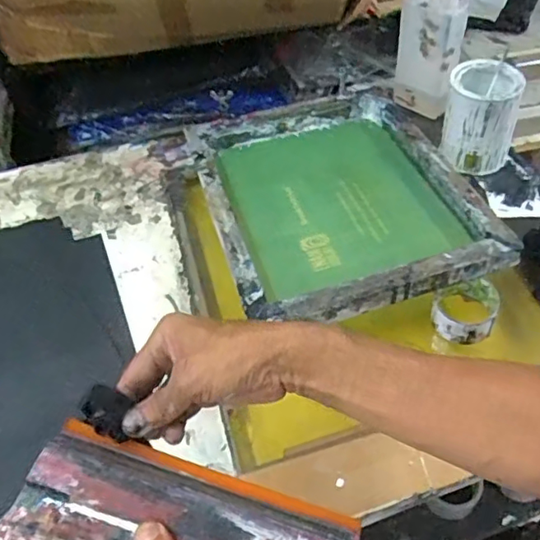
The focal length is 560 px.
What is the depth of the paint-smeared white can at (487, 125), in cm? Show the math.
Opposite edges: (494, 60), (466, 175)
Real span ≈ 19.1 cm
Span in pixels = √((494 − 466)² + (175 − 60)²) = 118 px
Distance = focal length × real span ÷ span in pixels = 560 × 19.1 ÷ 118 = 90.6 cm
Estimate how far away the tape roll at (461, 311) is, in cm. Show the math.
Opposite edges: (431, 310), (499, 310)
Real span ≈ 8.8 cm
Span in pixels = 499 − 431 = 68 px
Distance = focal length × real span ÷ span in pixels = 560 × 8.8 ÷ 68 = 72.5 cm
